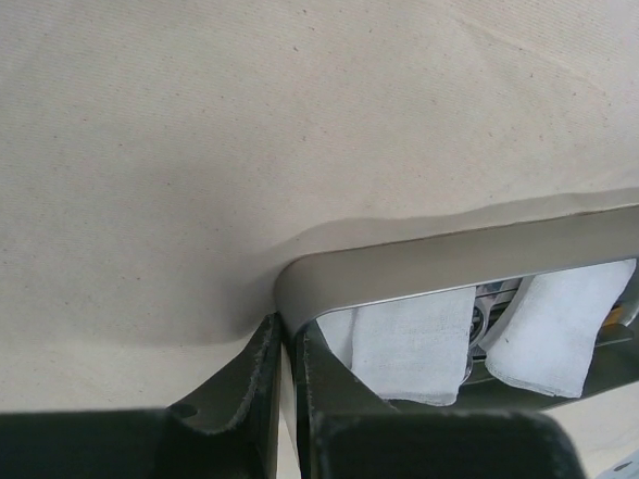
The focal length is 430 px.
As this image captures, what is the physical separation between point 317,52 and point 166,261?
0.248 feet

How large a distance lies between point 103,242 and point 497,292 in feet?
0.473

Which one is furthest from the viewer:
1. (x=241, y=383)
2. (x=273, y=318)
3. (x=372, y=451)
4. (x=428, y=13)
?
(x=273, y=318)

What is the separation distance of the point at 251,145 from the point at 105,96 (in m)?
0.038

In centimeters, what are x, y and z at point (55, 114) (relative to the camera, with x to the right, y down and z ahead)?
(-6.3, -3.0, 10.1)

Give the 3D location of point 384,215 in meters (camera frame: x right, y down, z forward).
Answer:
(0.022, -0.008, 0.145)

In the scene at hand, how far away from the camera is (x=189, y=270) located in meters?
0.136

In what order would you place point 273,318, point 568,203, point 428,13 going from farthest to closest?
1. point 568,203
2. point 273,318
3. point 428,13

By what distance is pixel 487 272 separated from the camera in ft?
0.442

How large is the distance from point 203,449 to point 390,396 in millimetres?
146

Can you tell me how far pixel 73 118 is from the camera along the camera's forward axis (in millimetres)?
102

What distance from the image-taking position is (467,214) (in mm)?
156

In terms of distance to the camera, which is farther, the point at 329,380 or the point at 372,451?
the point at 329,380

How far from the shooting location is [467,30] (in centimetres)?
11.8

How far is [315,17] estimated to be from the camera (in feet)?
0.347

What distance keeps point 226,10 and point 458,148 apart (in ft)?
0.267

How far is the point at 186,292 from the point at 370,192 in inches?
2.71

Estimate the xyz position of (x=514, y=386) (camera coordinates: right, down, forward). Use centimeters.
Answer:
(8.6, 6.5, 18.5)

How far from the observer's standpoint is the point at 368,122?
125 mm

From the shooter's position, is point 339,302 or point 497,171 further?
point 497,171

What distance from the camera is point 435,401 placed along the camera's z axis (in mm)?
179

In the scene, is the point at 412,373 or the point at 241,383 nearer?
the point at 241,383

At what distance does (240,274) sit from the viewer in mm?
142
